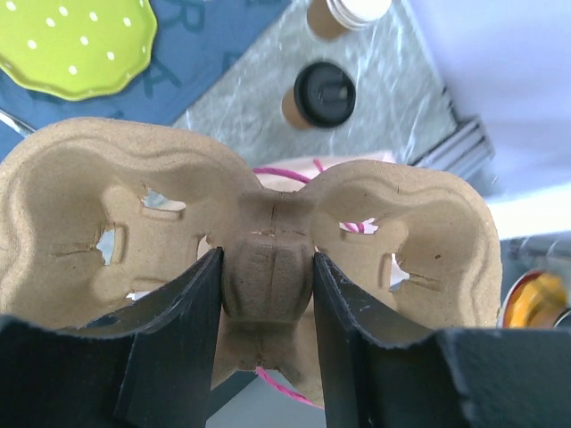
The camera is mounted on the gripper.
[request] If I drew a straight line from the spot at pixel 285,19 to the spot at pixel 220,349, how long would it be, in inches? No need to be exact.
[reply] The actual distance between the spot at pixel 285,19 and the spot at pixel 220,349 is close to 21 in.
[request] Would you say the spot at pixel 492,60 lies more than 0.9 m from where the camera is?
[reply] no
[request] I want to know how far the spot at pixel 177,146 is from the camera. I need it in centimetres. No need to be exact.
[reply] The z-distance from the camera to the spot at pixel 177,146 is 13 cm.
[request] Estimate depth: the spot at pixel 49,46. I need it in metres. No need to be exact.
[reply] Measured from the camera, the spot at pixel 49,46 is 0.41 m away.
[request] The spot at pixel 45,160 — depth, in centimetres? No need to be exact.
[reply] The range from the camera to the spot at pixel 45,160 is 13 cm.
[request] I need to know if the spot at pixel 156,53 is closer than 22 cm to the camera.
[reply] no
